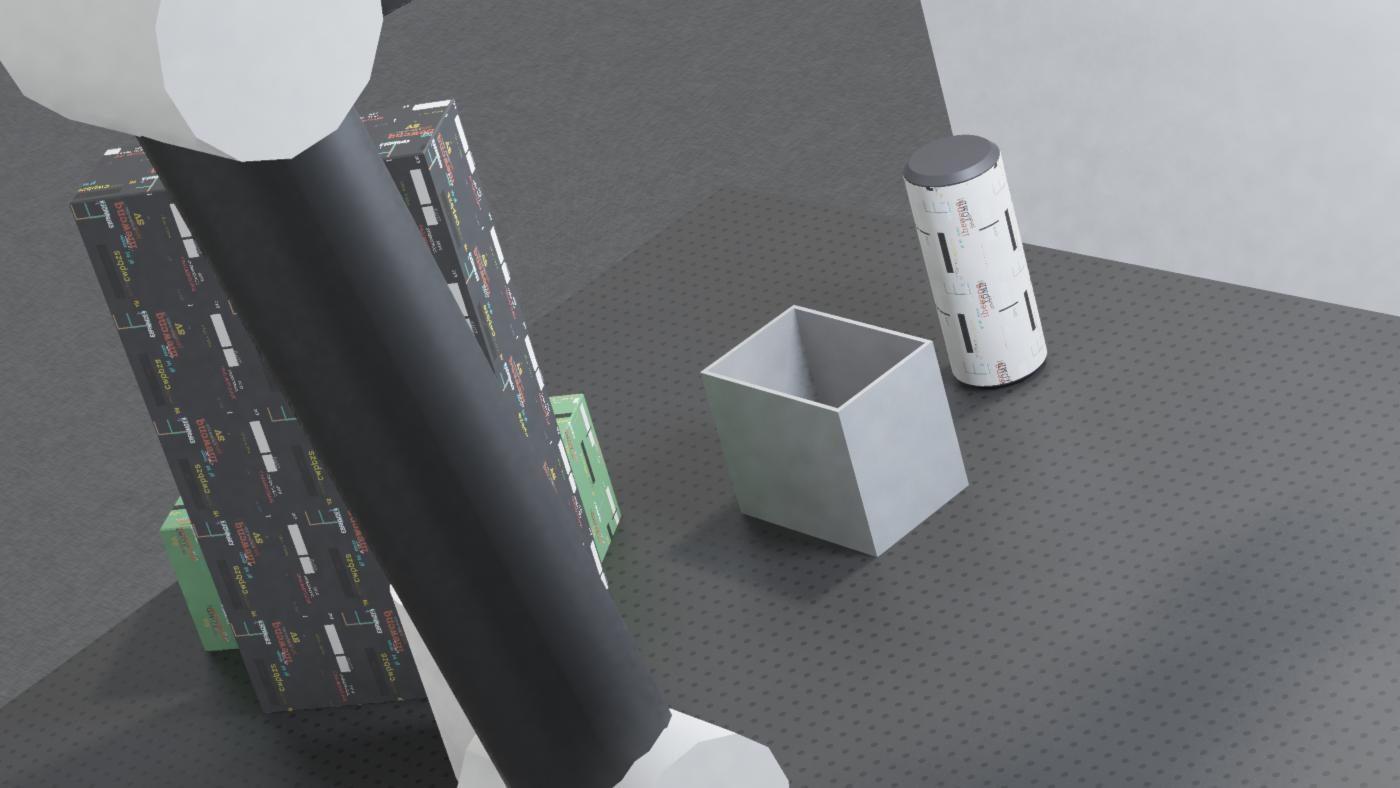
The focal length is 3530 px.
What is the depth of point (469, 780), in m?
1.480
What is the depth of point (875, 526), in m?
1.805
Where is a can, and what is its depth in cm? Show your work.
Location: (975, 261)
Opposite edges: (945, 137), (1007, 386)
Size in the image = √((1007 − 945)² + (386 − 137)²) = 257 px
True size ≈ 14.1 cm
Depth = focal length × true size ÷ size in the image = 3530 × 14.1 ÷ 257 = 193.7 cm
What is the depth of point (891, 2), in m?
4.776
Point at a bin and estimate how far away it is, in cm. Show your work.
Location: (843, 452)
Opposite edges: (727, 462), (946, 398)
Size in the image = √((946 − 727)² + (462 − 398)²) = 228 px
True size ≈ 12.4 cm
Depth = focal length × true size ÷ size in the image = 3530 × 12.4 ÷ 228 = 192.0 cm
